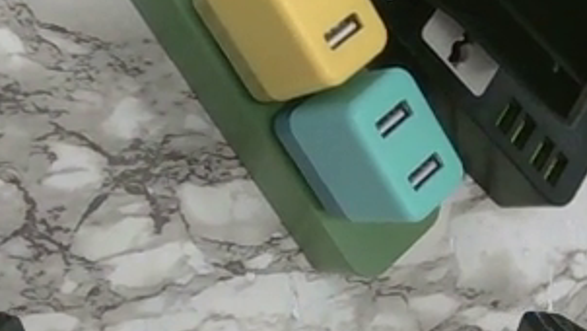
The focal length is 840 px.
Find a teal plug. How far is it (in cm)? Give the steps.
Pixel: (360, 137)
Opposite edges: (334, 88), (410, 220)
Size in the image = √((410 − 334)² + (220 − 88)²) = 152 px
Actual size ≈ 4.2 cm
Distance = focal length × actual size ÷ size in the image = 840 × 4.2 ÷ 152 = 23.2 cm
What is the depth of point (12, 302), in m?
0.26
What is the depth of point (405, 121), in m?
0.23
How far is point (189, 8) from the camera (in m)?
0.25
